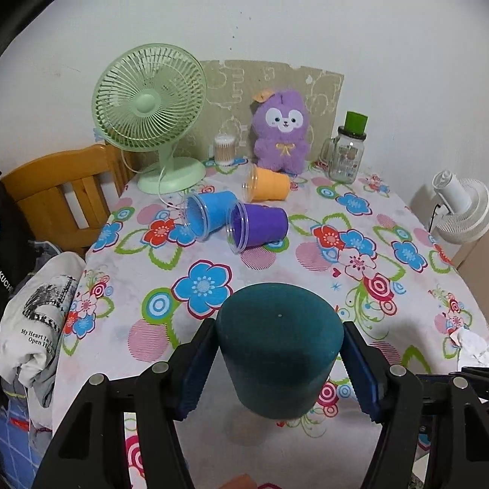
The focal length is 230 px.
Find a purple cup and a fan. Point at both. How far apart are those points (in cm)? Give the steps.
Purple cup: at (252, 225), depth ≈ 31.3 cm
Fan: at (467, 199), depth ≈ 59.8 cm
Difference in the image plane ≈ 74.2 cm
Depth difference = 59.8 - 31.3 = 28.5 cm
Total distance = √(difference in the image plane² + depth difference²) = √(74.2² + 28.5²) = 79.5 cm
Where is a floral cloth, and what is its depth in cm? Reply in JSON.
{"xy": [354, 246], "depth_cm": 39.1}
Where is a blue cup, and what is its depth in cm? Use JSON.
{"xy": [206, 211], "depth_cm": 32.2}
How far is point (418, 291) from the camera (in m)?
0.336
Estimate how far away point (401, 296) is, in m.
0.325
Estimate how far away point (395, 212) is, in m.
0.498
